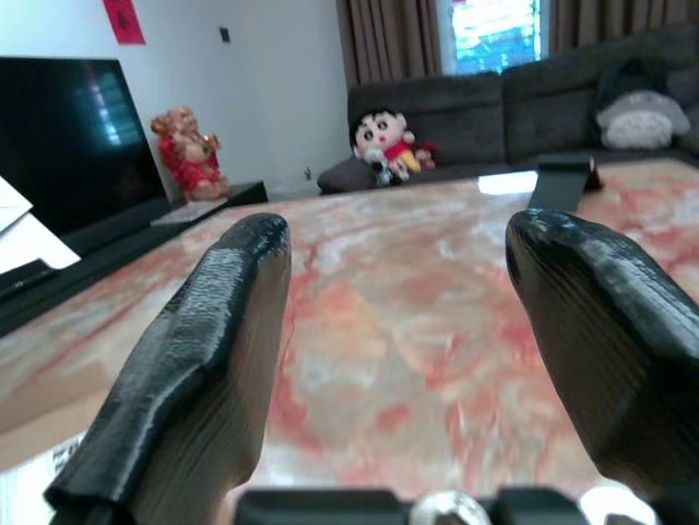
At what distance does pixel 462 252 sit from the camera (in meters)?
0.504

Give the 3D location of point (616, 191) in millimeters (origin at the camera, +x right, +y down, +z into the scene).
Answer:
(362, -87, 598)

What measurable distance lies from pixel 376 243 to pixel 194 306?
0.526 m

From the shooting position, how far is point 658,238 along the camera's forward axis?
1.470ft

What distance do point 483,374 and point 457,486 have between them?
9.2 cm

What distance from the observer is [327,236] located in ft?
2.121

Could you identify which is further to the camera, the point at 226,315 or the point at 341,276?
the point at 341,276

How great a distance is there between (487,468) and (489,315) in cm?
15.7

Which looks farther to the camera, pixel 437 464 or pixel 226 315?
pixel 437 464

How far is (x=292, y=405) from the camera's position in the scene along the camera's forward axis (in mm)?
312

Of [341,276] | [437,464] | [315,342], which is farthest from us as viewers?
[341,276]

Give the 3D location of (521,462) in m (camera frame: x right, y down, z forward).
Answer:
(0.092, 0.108, 0.235)

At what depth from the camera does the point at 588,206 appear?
1.864ft

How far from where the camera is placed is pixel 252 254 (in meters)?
0.072

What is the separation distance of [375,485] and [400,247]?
1.139 feet

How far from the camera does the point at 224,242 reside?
0.075 meters

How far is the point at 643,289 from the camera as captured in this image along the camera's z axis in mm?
61

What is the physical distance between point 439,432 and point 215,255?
0.231 metres

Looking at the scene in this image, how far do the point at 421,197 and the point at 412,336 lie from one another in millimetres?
424

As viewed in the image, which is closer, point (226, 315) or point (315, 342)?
point (226, 315)

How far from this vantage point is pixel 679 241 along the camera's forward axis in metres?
0.435

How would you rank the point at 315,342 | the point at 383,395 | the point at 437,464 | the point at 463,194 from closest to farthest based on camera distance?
the point at 437,464 → the point at 383,395 → the point at 315,342 → the point at 463,194

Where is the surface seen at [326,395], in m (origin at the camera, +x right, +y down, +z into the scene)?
(-0.015, 0.098, 0.315)
